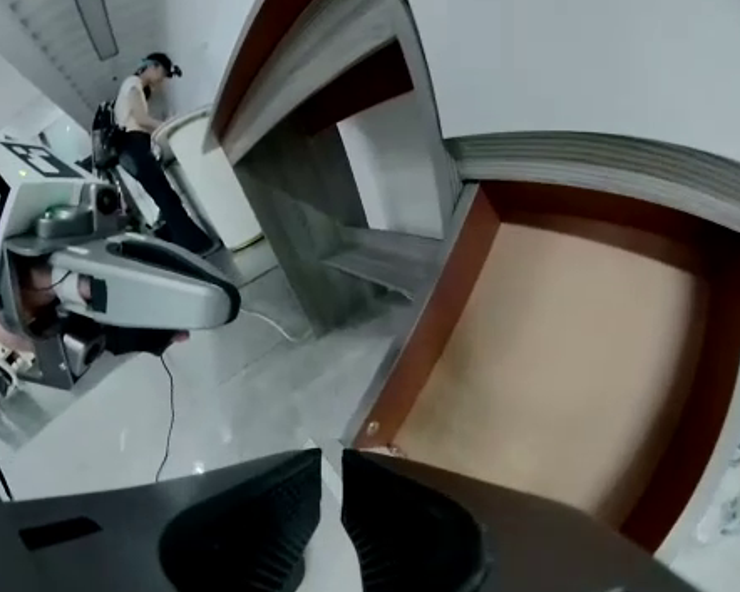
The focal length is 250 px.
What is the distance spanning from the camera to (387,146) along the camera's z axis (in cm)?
69.6

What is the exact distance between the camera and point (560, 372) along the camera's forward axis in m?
0.145

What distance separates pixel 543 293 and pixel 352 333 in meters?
0.777

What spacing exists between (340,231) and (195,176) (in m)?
0.974

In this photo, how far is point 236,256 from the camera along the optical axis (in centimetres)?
127.6

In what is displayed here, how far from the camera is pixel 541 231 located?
0.188 metres

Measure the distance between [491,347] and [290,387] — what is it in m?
0.724

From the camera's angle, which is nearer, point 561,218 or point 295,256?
point 561,218

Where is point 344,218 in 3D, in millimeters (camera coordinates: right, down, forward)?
(-84, -264, 838)

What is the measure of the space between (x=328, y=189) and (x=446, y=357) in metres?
0.722

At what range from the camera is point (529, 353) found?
0.539 ft

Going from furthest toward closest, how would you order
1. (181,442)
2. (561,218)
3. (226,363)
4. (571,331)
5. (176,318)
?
(226,363), (181,442), (561,218), (571,331), (176,318)

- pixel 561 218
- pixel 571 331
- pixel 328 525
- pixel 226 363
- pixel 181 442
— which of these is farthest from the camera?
pixel 226 363

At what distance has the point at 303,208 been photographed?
747mm

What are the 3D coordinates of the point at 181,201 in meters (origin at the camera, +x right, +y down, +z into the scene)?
(-1.423, -0.780, 1.600)

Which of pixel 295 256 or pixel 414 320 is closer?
pixel 414 320

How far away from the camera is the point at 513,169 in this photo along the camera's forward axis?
0.143 metres

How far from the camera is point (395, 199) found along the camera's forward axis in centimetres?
79.9

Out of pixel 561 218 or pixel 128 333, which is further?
pixel 561 218

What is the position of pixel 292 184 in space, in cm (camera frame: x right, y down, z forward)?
(-22.2, -33.5, 70.2)

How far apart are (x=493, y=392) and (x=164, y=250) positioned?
9.97 inches

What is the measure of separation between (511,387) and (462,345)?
0.162ft

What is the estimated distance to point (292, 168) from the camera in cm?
68.9
